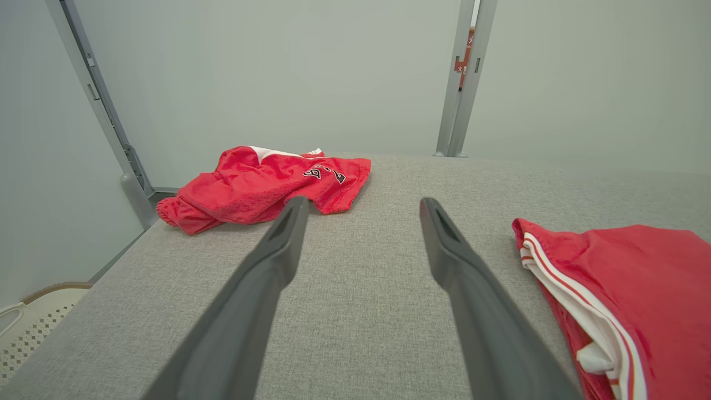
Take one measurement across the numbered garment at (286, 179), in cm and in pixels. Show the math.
True span ~ 24.2 cm
Edges: (176, 196), (369, 167)
Span in pixels = sqrt((369 - 176)**2 + (196 - 167)**2) = 195 px
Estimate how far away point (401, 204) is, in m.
0.348
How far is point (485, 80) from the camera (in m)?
0.690
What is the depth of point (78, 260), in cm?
54.9
